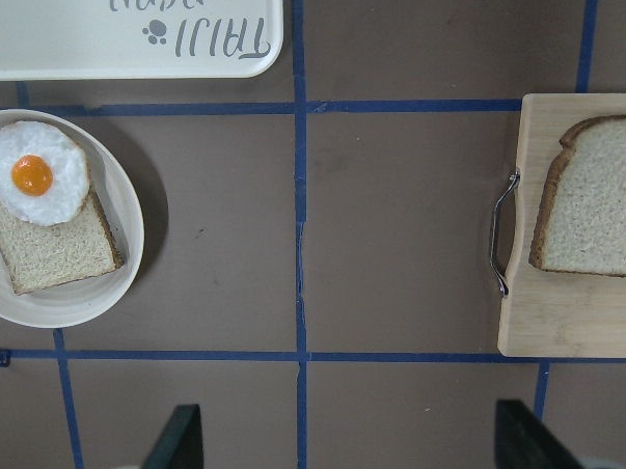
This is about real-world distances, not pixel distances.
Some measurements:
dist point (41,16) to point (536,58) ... 42 centimeters.
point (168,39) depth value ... 41 centimeters.
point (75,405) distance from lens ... 50 centimeters.
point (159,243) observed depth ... 46 centimeters.
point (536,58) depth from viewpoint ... 40 centimeters.
